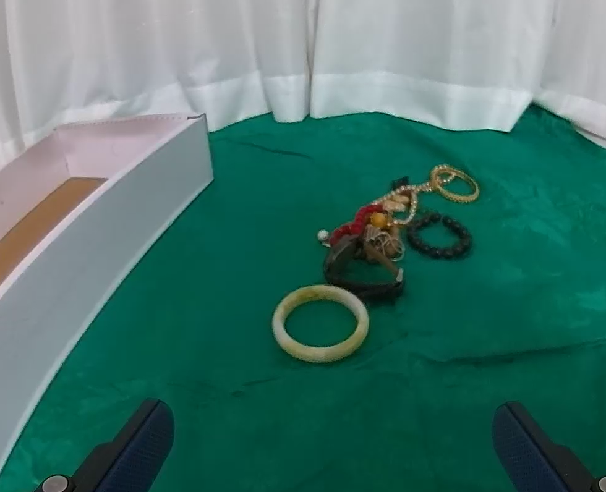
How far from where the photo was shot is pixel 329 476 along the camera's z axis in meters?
0.226

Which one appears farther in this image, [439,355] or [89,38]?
[89,38]

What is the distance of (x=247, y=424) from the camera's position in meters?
0.253

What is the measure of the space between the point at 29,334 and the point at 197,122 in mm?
315

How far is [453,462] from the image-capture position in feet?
0.732

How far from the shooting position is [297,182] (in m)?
0.508

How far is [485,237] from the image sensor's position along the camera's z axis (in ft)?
1.308

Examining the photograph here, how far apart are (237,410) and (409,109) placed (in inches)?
25.04

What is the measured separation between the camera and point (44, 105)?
63.8cm

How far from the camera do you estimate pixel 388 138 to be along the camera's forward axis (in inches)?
24.15

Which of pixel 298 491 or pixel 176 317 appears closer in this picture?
pixel 298 491

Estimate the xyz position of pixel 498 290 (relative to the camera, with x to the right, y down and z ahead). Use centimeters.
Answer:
(18.9, 3.9, 33.4)

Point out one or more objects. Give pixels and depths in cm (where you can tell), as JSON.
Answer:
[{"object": "white open box", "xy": [44, 282], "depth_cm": 27.3}, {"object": "green cloth", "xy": [458, 411], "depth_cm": 25.2}, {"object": "black bead bracelet", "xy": [439, 235]}, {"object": "pale jade bangle", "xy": [320, 323]}, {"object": "dark watch-like band", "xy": [365, 275]}]

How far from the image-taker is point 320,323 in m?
0.313

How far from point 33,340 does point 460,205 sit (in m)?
0.489

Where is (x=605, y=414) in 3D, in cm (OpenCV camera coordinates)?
(26.1, 13.6, 22.6)

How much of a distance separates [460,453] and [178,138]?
43.8 centimetres
